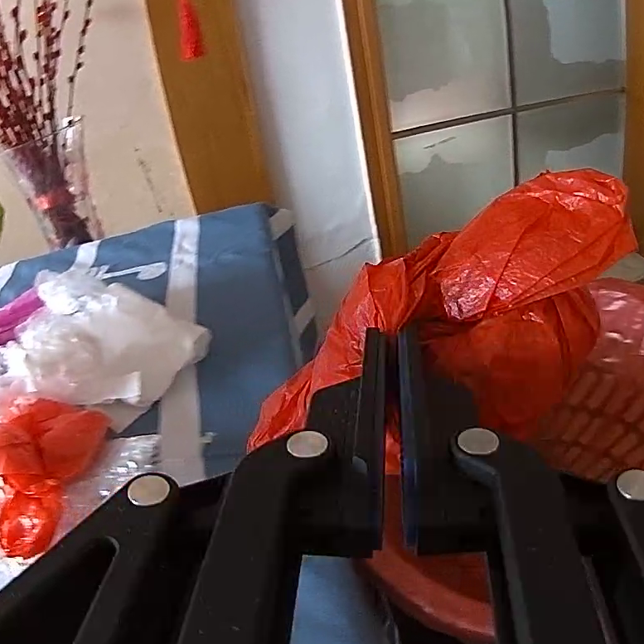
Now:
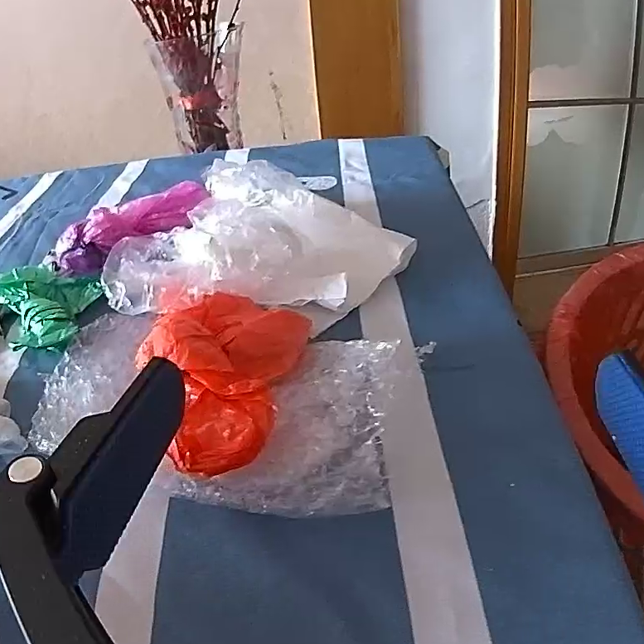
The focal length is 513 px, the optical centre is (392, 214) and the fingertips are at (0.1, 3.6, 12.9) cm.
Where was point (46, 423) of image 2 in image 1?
out of view
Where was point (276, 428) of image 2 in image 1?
[63, 520]
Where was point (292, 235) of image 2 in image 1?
[93, 343]
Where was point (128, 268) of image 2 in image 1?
out of view
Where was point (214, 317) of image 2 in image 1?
[37, 423]
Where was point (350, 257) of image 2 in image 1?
[148, 354]
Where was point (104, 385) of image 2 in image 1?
out of view
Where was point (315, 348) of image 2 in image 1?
[110, 445]
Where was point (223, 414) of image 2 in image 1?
[28, 510]
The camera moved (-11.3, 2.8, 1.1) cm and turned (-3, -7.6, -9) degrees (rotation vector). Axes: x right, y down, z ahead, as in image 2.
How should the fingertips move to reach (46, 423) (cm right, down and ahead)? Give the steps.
Match in image 1: out of view, so can't triangulate
Depth by eye ≈ 21.2 cm
Right of the camera ≈ -18.6 cm
Down from the camera ≈ 11.3 cm
Offset = (right, down, depth) − fingertips = (-18.6, 11.3, 21.2) − (0.1, 3.6, 12.9) = (-18.7, 7.7, 8.3) cm
Would the fingertips close on that exact spot? no
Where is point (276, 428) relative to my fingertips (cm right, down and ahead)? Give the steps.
Match in image 1: (63, 520)
Lens distortion: too large to triangulate
Depth by eye ≈ 21.5 cm
Right of the camera ≈ -5.3 cm
Down from the camera ≈ 9.8 cm
Offset = (right, down, depth) − fingertips = (-5.3, 9.8, 21.5) − (0.1, 3.6, 12.9) = (-5.4, 6.2, 8.6) cm
Would the fingertips close on that exact spot? no
